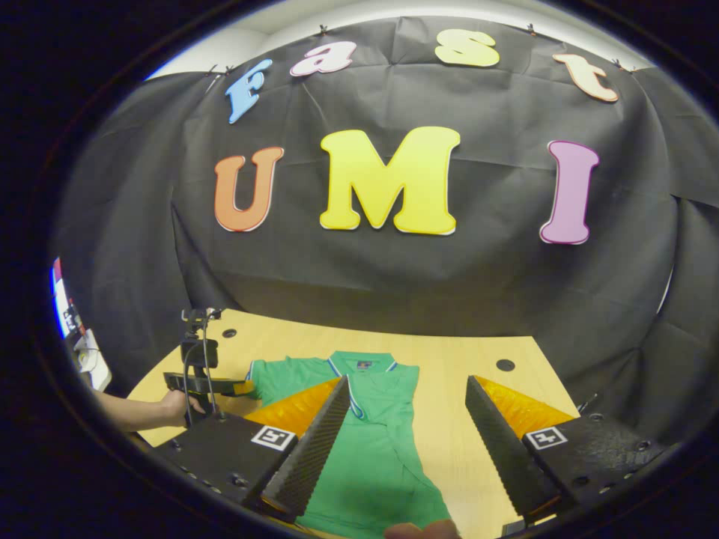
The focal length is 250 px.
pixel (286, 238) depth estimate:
662 mm
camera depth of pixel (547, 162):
385 mm
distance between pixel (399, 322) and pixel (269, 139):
757 mm
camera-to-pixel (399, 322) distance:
677 mm
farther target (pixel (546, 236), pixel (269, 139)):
Pixel (269, 139)
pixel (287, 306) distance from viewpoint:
753 mm
